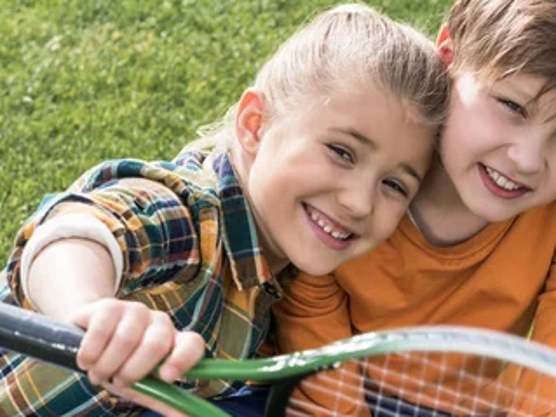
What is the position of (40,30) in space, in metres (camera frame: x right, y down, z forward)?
(-0.77, -0.58, 4.61)

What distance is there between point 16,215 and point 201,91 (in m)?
0.86

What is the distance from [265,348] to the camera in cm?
275

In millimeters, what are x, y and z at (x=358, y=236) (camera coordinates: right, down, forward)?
(139, 48, 2427)

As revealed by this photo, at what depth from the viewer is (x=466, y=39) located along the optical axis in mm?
2525

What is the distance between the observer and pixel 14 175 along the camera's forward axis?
3.88m

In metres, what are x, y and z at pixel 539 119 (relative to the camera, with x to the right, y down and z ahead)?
(0.46, -0.15, 2.43)

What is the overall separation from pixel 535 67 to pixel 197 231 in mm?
649

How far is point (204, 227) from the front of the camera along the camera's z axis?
2.43m

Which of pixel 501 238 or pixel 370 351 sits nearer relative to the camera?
pixel 370 351

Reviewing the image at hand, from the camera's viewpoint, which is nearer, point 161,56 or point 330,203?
point 330,203

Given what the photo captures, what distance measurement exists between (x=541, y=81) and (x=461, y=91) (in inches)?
6.0

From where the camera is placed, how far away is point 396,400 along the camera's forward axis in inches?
92.2

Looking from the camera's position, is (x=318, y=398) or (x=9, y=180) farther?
(x=9, y=180)

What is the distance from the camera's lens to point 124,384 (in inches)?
76.0

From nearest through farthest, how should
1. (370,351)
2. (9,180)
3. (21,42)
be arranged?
1. (370,351)
2. (9,180)
3. (21,42)

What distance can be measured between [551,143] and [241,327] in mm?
643

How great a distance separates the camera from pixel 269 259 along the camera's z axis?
8.48 ft

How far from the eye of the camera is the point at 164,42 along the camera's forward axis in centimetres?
460

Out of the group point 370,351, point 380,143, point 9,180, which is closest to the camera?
point 370,351

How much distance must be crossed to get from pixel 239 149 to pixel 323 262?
0.29 metres

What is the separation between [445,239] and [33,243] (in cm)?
85

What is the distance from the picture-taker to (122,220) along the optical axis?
2222mm
